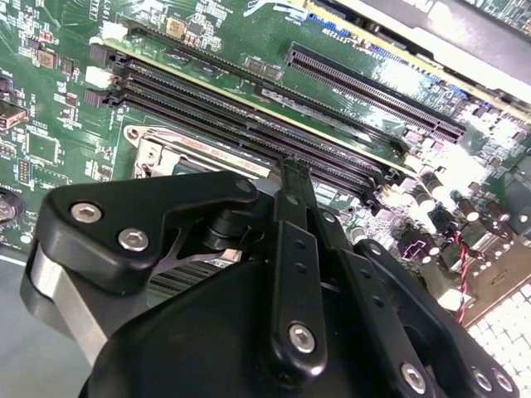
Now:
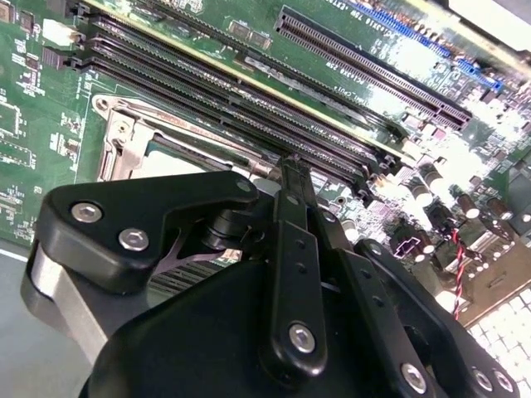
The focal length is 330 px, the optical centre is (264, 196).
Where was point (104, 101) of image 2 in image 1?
[134, 131]
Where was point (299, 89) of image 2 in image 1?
[310, 115]
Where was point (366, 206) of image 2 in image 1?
[374, 214]
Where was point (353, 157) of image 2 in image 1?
[359, 170]
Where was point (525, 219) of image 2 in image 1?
[522, 219]
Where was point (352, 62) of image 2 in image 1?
[355, 88]
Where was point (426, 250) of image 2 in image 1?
[431, 252]
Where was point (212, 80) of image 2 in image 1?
[231, 108]
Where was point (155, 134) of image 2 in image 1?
[181, 158]
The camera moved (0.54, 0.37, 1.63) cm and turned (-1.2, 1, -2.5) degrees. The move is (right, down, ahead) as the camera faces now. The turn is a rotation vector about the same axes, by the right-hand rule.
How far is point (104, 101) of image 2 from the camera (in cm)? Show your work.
Same point in image 1: (134, 131)
Lens distortion: small
Without the rotation = (134, 131) rotated by (1.2, -1, 2.5) degrees = (130, 117)
Parallax in x = 130 - 104 = 26 px
Pixels from centre = 130 - 264 = -134 px
Depth = (focal length × move right - pixels from centre × move ahead) / parallax = (330 × 0.54 - (-134) × 1.63) / 26 = (178.2 - (-218.42)) / 26 = 396.62 / 26 = 15.3 cm
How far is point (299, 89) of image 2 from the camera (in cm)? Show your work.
Same point in image 1: (310, 115)
Lens distortion: small
Without the rotation = (310, 115) rotated by (1.2, -1, 2.5) degrees = (308, 110)
Parallax in y = 110 - 89 = 21 px
Pixels from centre = 110 - 196 = -86 px
Depth = (focal length × move down - pixels from centre × move ahead) / parallax = (330 × 0.37 - (-86) × 1.63) / 21 = (122.1 - (-140.18)) / 21 = 262.28 / 21 = 12.5 cm
